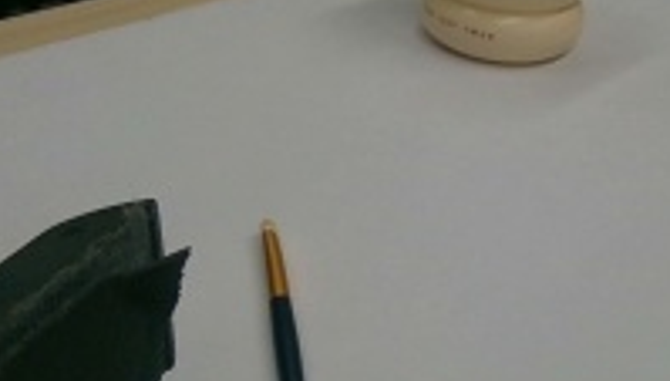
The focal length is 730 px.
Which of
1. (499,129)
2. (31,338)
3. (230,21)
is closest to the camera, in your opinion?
(31,338)

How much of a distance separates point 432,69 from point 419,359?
0.216 metres

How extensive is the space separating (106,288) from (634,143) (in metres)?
0.326

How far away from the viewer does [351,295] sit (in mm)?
261

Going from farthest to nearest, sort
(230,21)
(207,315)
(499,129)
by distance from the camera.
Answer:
(230,21)
(499,129)
(207,315)

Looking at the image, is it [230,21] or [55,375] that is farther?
[230,21]

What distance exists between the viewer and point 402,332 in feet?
0.805

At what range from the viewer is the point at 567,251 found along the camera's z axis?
28.1 cm

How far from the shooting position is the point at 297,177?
1.048 feet

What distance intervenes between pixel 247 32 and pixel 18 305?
1.289 ft

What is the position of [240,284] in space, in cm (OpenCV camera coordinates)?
(-3.2, 3.3, 26.5)

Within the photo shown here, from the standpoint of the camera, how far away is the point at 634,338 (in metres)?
0.242

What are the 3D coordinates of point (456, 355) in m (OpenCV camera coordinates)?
(0.040, 0.054, 0.237)

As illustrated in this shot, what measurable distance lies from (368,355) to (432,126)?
0.500 feet

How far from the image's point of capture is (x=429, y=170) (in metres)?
0.326

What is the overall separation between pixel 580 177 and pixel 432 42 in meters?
0.156

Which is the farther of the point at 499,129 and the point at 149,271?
the point at 499,129

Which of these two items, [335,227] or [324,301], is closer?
[324,301]

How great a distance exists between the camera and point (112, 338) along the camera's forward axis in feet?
0.254

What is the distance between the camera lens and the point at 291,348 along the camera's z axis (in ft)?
0.765

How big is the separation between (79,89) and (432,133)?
6.88 inches

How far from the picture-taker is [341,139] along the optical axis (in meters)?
0.346

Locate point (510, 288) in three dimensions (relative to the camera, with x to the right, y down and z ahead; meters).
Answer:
(0.065, 0.036, 0.262)
